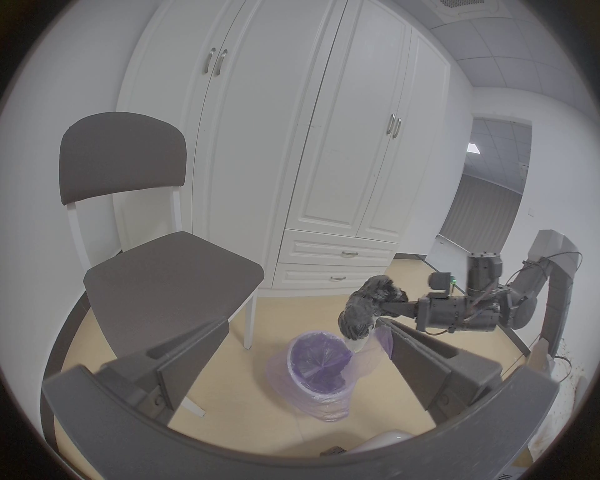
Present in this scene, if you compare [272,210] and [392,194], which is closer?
[272,210]

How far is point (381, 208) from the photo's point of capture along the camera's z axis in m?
0.82

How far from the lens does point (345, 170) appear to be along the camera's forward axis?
0.67m

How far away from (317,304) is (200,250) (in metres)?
0.75

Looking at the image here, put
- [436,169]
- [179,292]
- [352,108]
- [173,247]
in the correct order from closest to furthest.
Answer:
1. [179,292]
2. [173,247]
3. [352,108]
4. [436,169]

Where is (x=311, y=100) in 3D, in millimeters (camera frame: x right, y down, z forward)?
(45, -533, 495)

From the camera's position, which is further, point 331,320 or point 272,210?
point 331,320

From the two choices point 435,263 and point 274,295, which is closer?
point 274,295

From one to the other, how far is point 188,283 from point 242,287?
12.4 cm

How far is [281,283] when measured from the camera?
0.88 meters

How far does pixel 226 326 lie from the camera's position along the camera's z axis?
0.290 feet

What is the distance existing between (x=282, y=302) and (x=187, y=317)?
71.2 cm

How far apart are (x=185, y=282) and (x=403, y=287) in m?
1.66

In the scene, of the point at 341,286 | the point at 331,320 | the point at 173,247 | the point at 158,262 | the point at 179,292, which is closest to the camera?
the point at 179,292

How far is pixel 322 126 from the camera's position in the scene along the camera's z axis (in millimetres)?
555

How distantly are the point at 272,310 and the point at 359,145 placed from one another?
92.3 centimetres

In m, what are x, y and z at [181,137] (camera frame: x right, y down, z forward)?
(-0.375, -0.331, 0.388)

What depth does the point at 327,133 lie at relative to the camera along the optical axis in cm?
57.2

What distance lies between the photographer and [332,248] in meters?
0.85

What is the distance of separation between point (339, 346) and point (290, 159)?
0.71 metres

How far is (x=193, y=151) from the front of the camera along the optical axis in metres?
0.47

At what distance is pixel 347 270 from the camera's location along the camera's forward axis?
96.6 centimetres

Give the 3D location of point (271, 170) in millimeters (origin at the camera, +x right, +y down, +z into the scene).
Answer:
(-107, -274, 593)
